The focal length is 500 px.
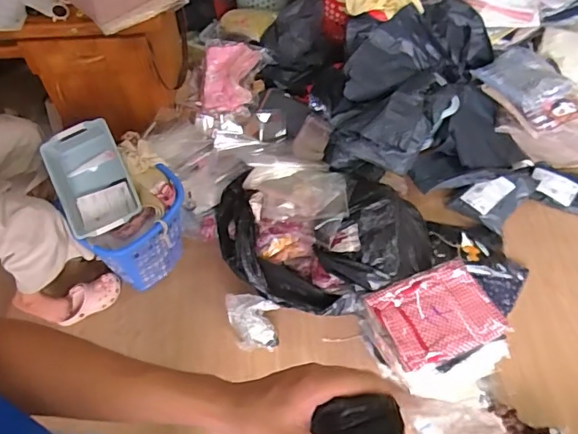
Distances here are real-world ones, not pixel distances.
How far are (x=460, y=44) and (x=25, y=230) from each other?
1674 millimetres

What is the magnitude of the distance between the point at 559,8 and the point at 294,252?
4.980 feet

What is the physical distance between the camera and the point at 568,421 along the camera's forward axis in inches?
57.00

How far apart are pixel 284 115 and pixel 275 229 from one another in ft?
1.732

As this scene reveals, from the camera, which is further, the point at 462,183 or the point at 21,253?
the point at 462,183

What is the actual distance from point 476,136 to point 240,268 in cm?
103.6

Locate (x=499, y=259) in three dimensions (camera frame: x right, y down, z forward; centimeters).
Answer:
(66.3, 13.2, 169.0)

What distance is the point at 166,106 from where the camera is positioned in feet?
5.645

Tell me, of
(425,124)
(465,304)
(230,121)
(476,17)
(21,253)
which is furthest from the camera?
(476,17)

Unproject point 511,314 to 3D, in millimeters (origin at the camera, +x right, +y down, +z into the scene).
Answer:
(665, 293, 1610)

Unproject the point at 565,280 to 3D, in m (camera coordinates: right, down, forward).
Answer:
(0.865, 0.199, 1.699)

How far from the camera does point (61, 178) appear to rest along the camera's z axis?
140.1 centimetres

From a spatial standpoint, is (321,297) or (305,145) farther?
(305,145)

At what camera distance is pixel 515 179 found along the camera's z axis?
178.8cm

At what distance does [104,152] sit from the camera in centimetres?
141.4

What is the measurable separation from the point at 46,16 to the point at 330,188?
95.1 cm

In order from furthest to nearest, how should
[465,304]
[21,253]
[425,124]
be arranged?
[425,124] → [465,304] → [21,253]

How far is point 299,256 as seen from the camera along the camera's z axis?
61.83 inches

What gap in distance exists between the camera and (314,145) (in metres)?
1.794

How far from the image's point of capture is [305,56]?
1.945m

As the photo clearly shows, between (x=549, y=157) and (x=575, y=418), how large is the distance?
93.7 cm

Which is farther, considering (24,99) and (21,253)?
(24,99)

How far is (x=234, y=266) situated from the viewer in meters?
1.457
